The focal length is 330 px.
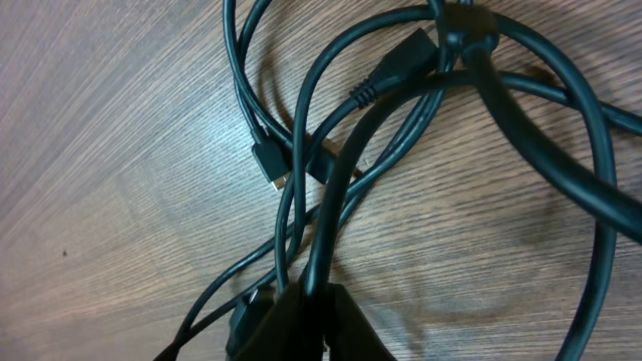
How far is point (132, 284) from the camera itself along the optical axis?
10.50 inches

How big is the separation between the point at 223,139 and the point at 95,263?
19.4cm

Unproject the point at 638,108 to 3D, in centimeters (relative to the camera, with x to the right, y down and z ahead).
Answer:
(11.0, -2.4, 11.1)

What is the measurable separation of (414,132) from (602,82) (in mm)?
65

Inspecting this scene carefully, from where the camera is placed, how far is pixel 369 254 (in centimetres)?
16.7

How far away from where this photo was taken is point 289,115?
169 mm

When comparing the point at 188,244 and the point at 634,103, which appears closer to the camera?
the point at 634,103

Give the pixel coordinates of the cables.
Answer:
[313, 263]

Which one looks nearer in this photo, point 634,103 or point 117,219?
point 634,103

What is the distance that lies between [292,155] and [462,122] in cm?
7.5

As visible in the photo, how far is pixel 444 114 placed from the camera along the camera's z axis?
13.7 cm

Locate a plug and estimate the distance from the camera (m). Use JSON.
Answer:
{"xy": [268, 171], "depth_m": 0.168}

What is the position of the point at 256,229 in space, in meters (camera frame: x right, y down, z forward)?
(-0.037, 0.030, 0.196)

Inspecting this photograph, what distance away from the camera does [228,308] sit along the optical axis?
214 mm

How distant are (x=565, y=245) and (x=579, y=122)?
0.158 feet

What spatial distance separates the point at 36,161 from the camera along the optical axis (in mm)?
291

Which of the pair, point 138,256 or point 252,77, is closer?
point 252,77

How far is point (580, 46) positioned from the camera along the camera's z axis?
0.113 m

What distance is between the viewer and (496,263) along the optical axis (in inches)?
5.56
